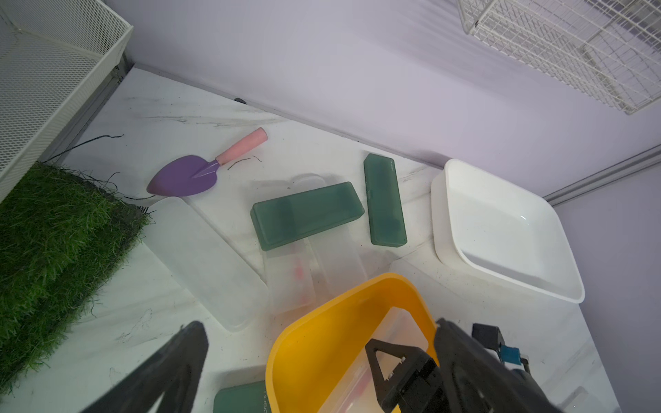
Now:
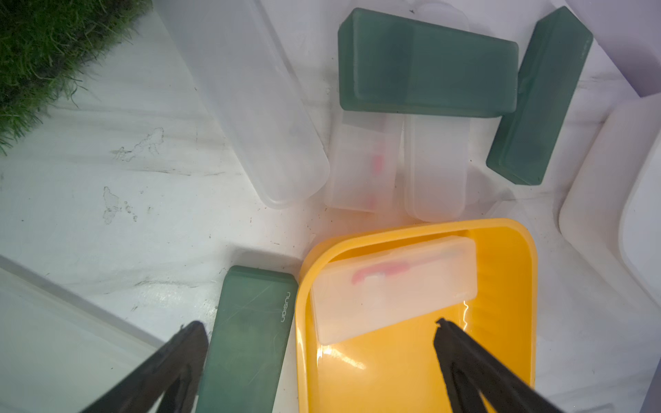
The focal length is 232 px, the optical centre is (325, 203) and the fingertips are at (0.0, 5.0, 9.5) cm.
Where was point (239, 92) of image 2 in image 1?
[199, 266]
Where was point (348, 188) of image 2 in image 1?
[284, 296]
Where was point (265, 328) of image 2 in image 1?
out of view
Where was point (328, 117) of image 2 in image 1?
[260, 257]
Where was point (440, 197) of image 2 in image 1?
[348, 277]
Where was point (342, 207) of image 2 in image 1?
[285, 311]
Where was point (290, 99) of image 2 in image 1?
[232, 257]
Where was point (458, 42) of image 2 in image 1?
[316, 194]
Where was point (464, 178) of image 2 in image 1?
[358, 259]
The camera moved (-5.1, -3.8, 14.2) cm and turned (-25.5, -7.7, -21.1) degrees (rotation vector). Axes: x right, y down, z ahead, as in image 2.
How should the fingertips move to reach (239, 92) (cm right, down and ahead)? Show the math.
Match in image 1: (199, 266)
Lens distortion: small, but non-square pixels can throw off triangulation
Depth by eye ≈ 21.5 cm
Right of the camera ≈ -7.9 cm
Down from the camera ≈ -9.6 cm
Offset = (right, down, depth) - fingertips = (-7.9, -9.6, 21.5) - (0.0, 5.0, 9.5) = (-7.9, -14.6, 12.0) cm
Between the fingers? no
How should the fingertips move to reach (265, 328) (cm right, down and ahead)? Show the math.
Match in image 1: out of view, so can't triangulate
Depth by eye ≈ 21.2 cm
Right of the camera ≈ -5.5 cm
Down from the camera ≈ 10.7 cm
Offset = (right, down, depth) - fingertips = (-5.5, 10.7, 21.2) - (0.0, 5.0, 9.5) = (-5.5, 5.7, 11.7) cm
Between the fingers? no
